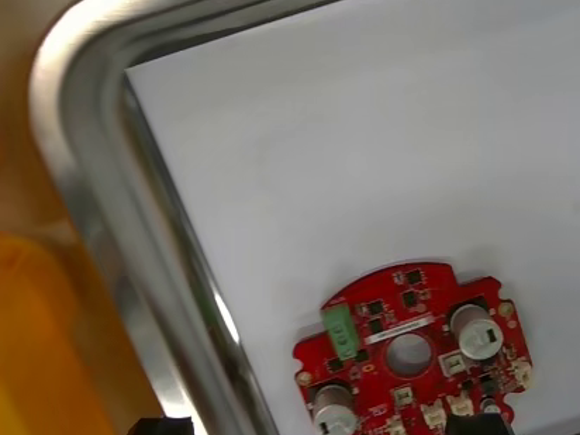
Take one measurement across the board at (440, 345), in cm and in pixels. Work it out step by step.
Actual size ≈ 9.0 cm
Edges: (316, 428), (511, 299)
Apparent size = √((511 - 316)² + (428 - 299)²) = 234 px
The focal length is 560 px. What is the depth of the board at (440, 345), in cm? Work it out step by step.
Distance = focal length · actual size / apparent size = 560 · 9.0 / 234 = 21.5 cm
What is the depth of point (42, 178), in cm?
19.3
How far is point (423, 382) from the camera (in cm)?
22.1
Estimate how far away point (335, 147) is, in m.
0.20
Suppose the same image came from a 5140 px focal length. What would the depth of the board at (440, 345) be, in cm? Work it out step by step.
Distance = focal length · actual size / apparent size = 5140 · 9.0 / 234 = 197.7 cm
